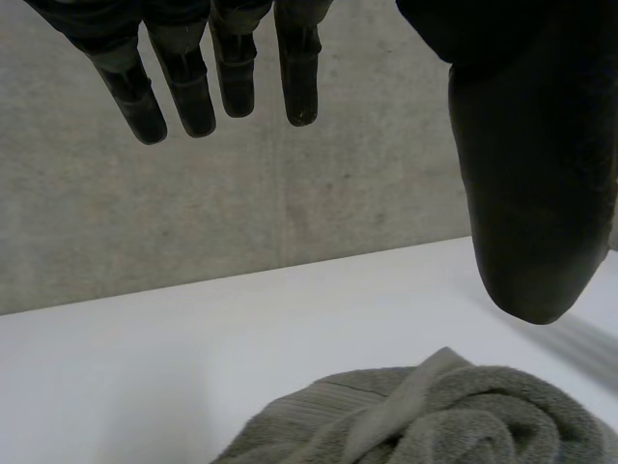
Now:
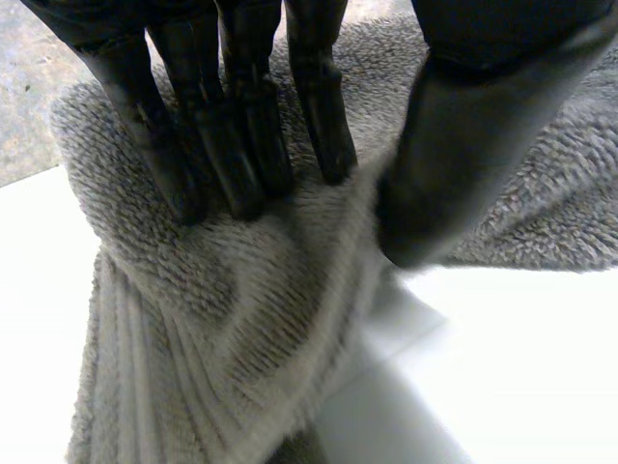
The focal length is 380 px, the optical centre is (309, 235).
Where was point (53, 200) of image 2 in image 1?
[162, 332]
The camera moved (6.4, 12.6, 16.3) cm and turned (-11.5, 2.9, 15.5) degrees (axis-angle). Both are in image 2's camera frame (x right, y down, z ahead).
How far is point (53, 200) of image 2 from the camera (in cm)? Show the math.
Match in image 1: (162, 332)
Lens distortion: small
Corrected for the turn = (162, 332) rotated by (11.5, -2.9, -15.5) degrees = (167, 293)
Shift in x = 167 - 53 = 114 px
Pixels from centre = 167 - 309 = -142 px
Depth = (focal length * move right - pixels from centre * move ahead) / shift = (380 * 6.4 - (-142) * 16.3) / 114 = (2432 - (-2314.6)) / 114 = 4746.6 / 114 = 41.6 cm
